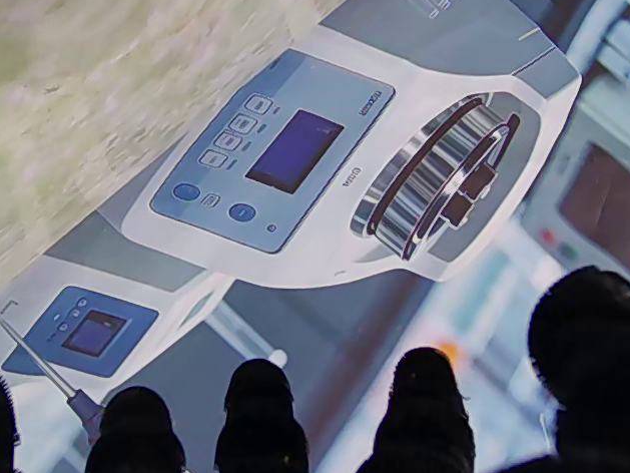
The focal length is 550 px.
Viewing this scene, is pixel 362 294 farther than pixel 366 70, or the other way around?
pixel 366 70

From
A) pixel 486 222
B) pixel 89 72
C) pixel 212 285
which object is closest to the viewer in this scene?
pixel 89 72

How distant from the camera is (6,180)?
312 millimetres

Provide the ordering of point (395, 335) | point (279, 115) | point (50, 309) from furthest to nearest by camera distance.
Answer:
point (279, 115) → point (395, 335) → point (50, 309)

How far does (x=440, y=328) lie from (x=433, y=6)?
52.2cm

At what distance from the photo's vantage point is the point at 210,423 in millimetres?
563

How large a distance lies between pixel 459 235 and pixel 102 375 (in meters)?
0.473

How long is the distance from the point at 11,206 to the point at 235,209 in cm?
31.9

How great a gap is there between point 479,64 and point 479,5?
0.425ft

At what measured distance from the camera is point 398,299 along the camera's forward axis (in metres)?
0.682

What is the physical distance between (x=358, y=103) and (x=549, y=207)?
1.019 feet

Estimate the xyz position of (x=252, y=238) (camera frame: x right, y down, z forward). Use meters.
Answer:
(-0.075, 0.001, 0.644)

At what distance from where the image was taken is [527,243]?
2.561 feet

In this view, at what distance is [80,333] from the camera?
54.8 centimetres

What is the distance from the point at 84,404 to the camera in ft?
1.740

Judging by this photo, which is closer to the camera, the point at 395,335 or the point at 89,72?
the point at 89,72

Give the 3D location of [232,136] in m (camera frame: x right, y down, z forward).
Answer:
(-0.105, -0.126, 0.680)

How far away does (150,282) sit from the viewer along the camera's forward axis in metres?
0.588

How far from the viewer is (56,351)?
536 millimetres

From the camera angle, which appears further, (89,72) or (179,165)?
(179,165)

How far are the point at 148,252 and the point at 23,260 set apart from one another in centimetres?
14.7

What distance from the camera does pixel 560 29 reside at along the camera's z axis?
38.60 inches

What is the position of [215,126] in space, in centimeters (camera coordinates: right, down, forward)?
(-12.6, -13.9, 67.7)
